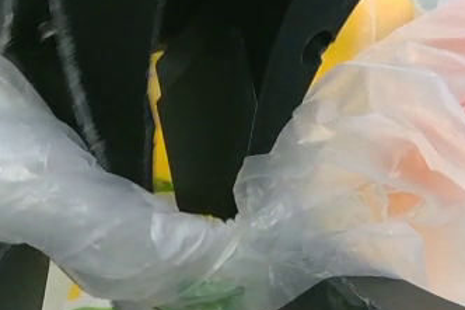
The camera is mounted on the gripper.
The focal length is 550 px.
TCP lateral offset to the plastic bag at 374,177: right by 5.1 cm
